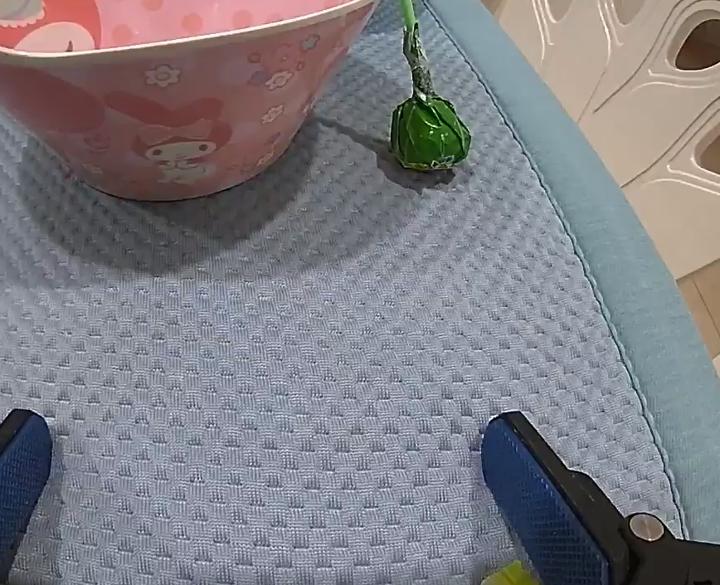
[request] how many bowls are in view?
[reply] just one
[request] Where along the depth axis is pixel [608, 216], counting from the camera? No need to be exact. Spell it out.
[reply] Fifteen centimetres.
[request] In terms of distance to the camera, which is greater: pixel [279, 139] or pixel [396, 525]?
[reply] Pixel [279, 139].
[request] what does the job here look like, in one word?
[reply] tidying
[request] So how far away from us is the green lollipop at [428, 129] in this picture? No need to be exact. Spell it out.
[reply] Fourteen centimetres.
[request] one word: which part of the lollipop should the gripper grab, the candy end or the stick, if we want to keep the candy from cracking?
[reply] stick
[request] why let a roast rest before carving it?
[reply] Resting lets the juices settle back into the meat so fewer run out when you cut it.
